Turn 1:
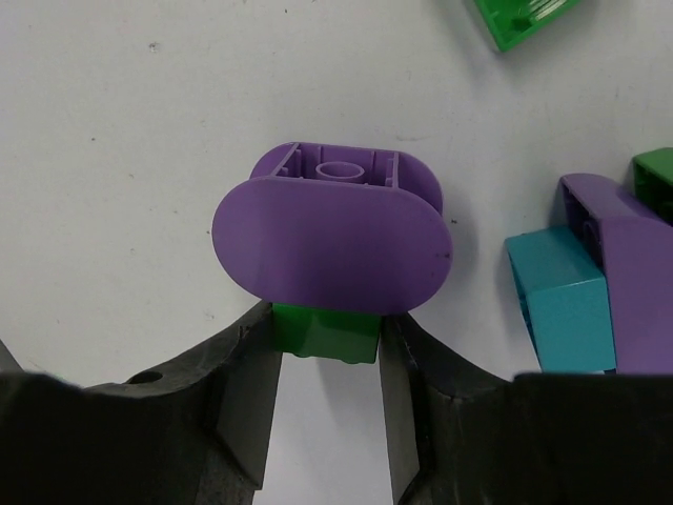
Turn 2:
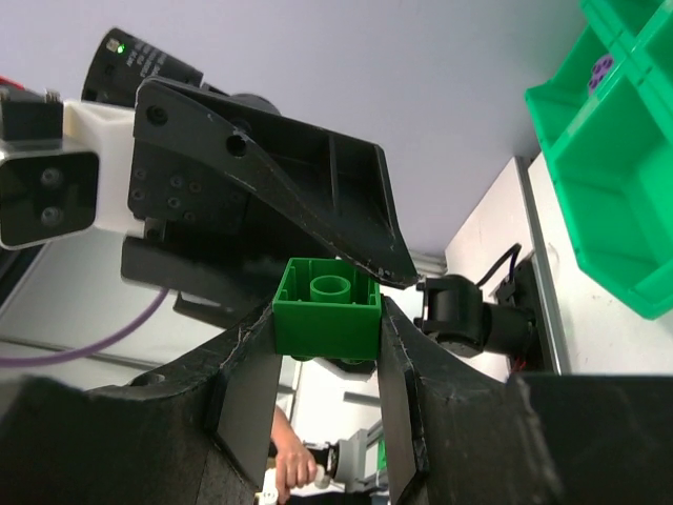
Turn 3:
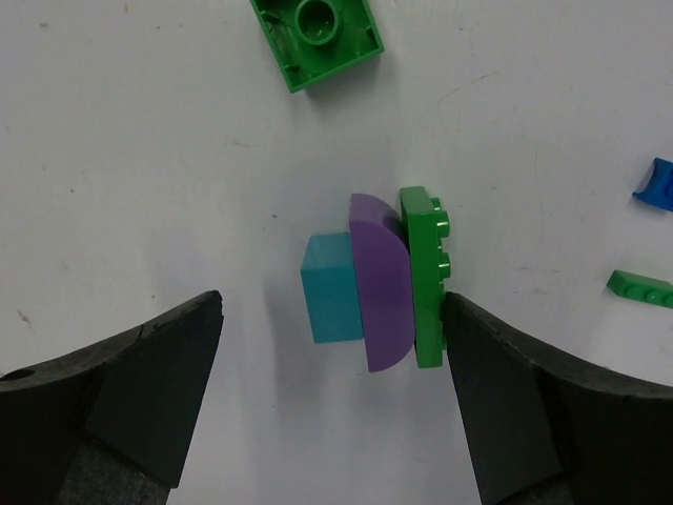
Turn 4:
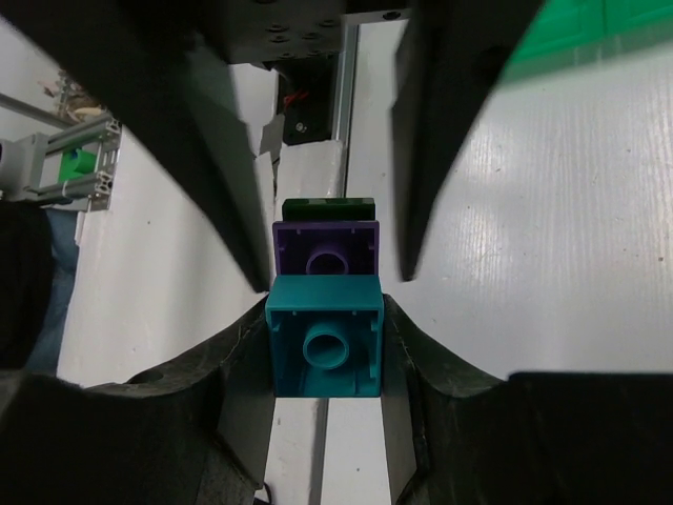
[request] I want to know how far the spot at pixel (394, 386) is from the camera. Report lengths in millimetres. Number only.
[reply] 83
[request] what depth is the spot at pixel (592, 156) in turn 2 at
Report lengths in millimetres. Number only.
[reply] 410
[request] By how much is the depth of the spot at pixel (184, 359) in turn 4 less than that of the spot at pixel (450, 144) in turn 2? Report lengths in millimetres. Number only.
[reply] 586
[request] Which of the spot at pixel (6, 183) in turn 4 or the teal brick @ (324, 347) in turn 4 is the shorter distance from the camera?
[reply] teal brick @ (324, 347) in turn 4
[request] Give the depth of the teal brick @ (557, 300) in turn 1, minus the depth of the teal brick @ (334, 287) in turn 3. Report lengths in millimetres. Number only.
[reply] -41
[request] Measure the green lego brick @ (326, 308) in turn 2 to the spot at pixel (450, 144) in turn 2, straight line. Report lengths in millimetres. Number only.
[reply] 611
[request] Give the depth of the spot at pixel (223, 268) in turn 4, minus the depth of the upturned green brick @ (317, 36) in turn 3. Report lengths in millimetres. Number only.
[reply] 438
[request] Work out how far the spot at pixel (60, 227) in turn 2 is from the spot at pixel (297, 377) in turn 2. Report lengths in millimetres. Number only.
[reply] 2514
